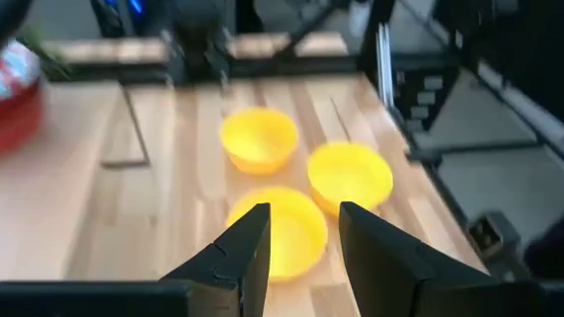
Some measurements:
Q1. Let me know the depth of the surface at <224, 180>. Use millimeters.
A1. It's roughly 484 mm from the lens.

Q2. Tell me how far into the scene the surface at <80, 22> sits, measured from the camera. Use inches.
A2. Around 97.9 in.

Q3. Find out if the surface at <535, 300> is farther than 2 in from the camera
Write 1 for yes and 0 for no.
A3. 0

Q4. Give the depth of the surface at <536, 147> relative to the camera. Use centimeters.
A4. About 188.7 cm.

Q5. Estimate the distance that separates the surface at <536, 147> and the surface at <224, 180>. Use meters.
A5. They're about 2.125 m apart.

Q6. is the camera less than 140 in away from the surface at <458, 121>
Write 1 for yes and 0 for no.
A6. 1

